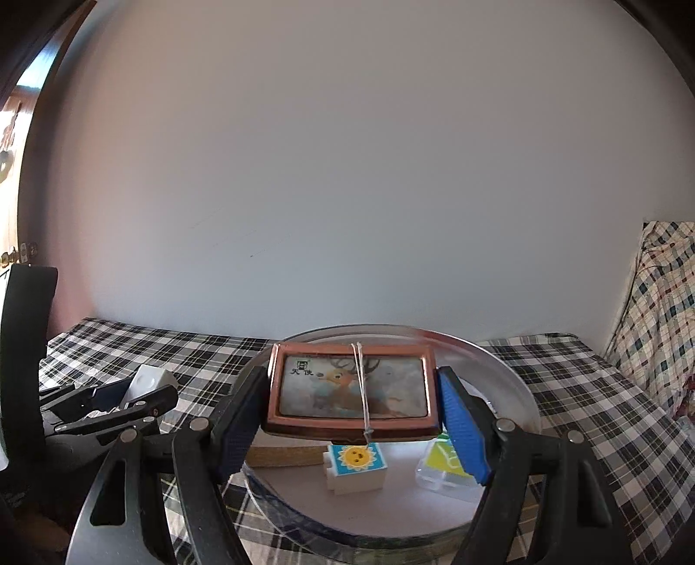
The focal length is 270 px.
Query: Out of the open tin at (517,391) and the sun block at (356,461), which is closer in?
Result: sun block
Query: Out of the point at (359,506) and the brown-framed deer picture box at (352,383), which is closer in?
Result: brown-framed deer picture box at (352,383)
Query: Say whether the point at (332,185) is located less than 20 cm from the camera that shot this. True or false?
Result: false
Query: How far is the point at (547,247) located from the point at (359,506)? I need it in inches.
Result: 18.4
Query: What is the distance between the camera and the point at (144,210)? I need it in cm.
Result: 37.1
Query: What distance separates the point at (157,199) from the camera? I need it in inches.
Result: 14.4
